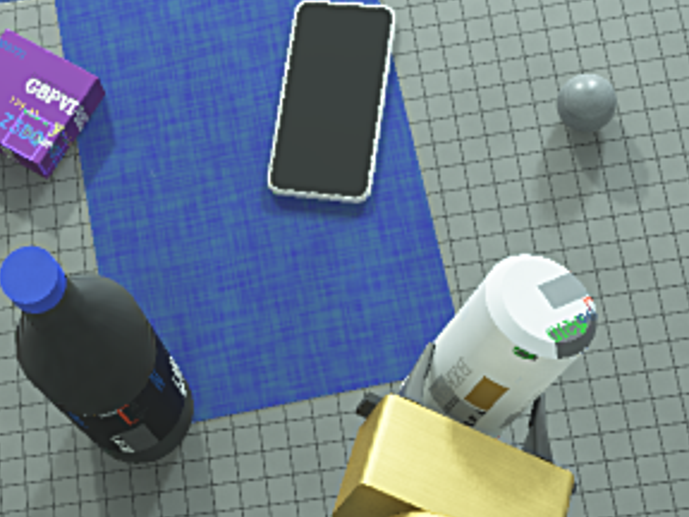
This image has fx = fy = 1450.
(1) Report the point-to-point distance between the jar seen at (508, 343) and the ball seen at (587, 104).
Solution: 31.5 cm.
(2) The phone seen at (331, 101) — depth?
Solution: 104.7 cm.
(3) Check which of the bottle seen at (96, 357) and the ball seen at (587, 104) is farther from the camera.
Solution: The ball.
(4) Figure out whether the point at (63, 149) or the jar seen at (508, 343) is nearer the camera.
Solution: The jar seen at (508, 343).
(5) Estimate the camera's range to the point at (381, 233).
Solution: 102.2 cm.
